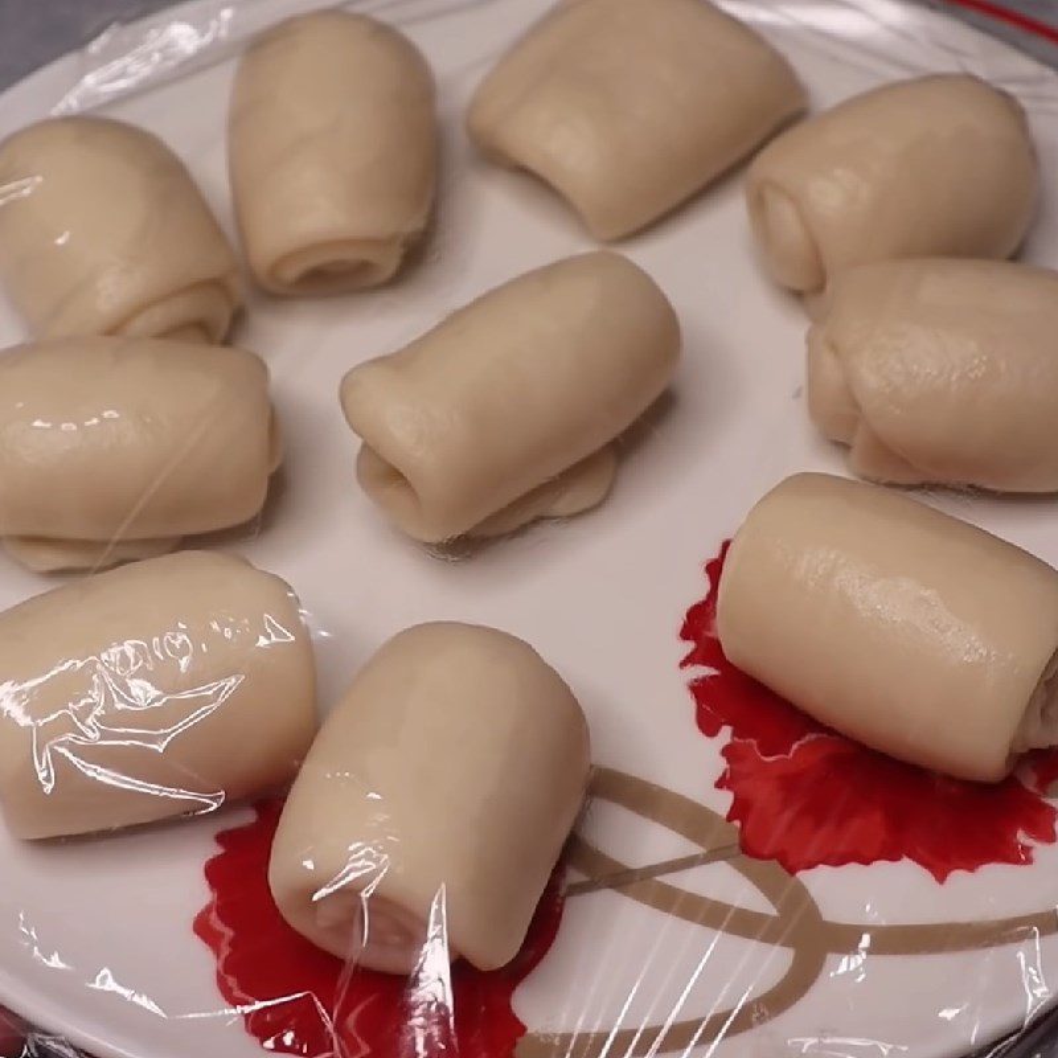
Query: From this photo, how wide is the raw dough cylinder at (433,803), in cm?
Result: 4.2 cm
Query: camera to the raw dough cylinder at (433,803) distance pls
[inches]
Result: 14.1 in
